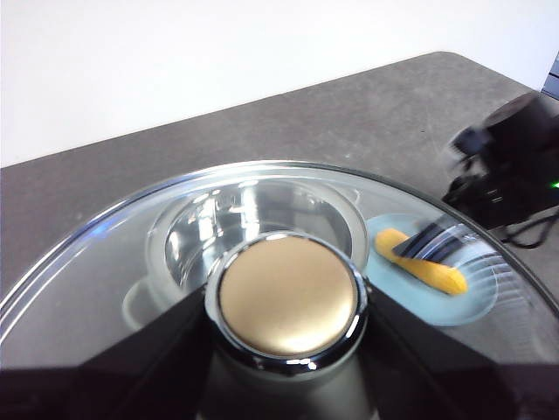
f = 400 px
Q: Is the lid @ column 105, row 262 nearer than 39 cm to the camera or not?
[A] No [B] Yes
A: B
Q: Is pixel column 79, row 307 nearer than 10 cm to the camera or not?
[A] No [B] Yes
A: A
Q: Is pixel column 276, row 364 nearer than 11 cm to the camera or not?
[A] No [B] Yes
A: B
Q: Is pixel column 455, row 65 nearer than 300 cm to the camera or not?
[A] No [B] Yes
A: B
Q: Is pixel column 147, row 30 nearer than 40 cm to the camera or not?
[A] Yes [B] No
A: B
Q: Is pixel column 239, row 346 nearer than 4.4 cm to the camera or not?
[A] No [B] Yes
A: A
